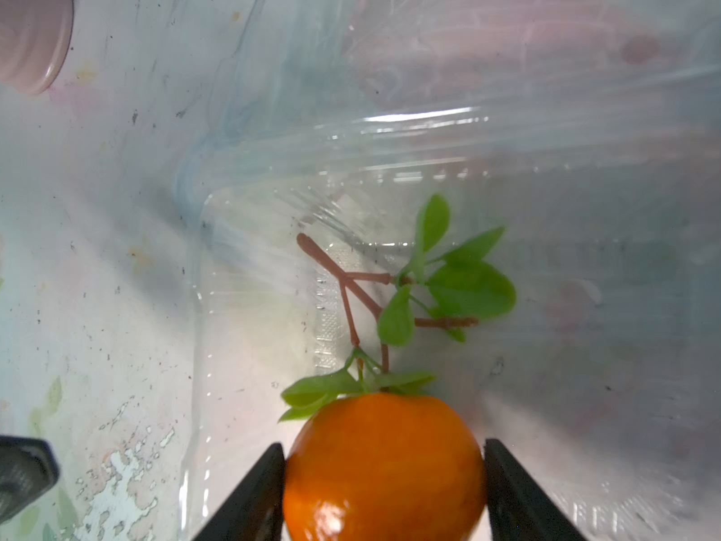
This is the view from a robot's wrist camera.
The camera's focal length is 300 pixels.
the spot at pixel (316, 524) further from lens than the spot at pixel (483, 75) No.
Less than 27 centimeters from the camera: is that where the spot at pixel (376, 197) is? Yes.
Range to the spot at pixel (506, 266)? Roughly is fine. Roughly 12 centimeters from the viewpoint.
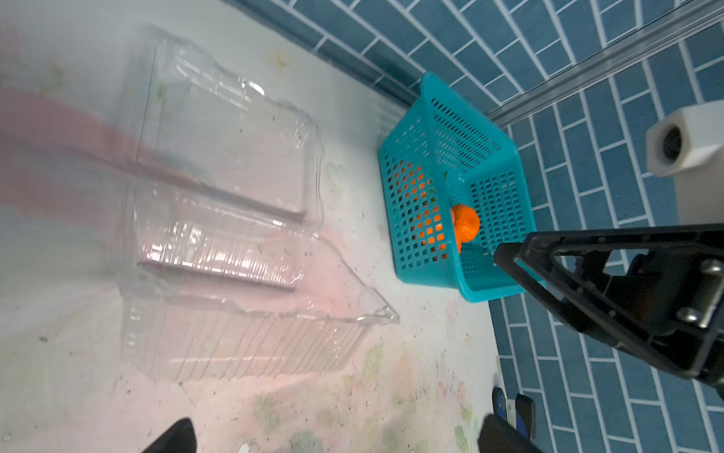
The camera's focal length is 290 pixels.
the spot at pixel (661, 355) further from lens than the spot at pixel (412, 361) No.
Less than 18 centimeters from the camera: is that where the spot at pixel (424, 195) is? No.
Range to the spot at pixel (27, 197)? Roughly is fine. Roughly 17 centimeters from the viewpoint.
